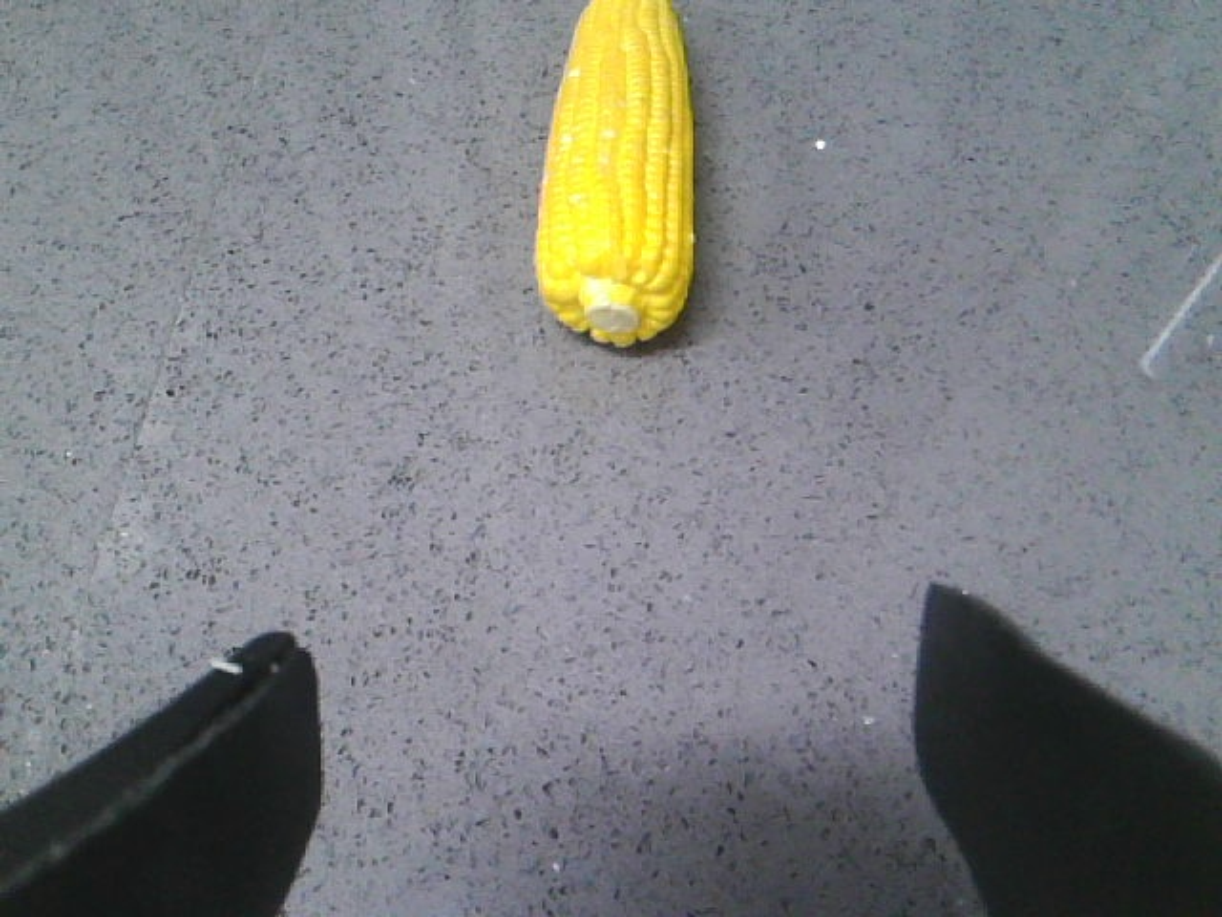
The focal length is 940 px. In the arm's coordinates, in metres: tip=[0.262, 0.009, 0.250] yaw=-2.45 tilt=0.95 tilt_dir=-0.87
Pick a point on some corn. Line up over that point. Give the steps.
Corn: pixel (617, 243)
Where the gripper would land: (635, 885)
Offset right in the picture: about -0.002 m
Offset up in the picture: about 0.167 m
Picture right, in the arm's axes = (cos(yaw), sin(yaw)) = (cos(-2.45), sin(-2.45)) = (-0.770, -0.638)
Picture up, in the arm's axes = (-sin(yaw), cos(yaw)) = (0.638, -0.770)
Move = offset right * picture right + offset up * picture up = -0.002 * (-0.770, -0.638) + 0.167 * (0.638, -0.770) = (0.108, -0.127) m
Target = tip + move = (0.262, 0.009) + (0.108, -0.127) = (0.370, -0.118) m
Length of the move = sqrt(0.108^2 + (-0.127)^2) = 0.167 m
Lined up before moving (within 0.02 m)? 0.167 >= 0.02, so no
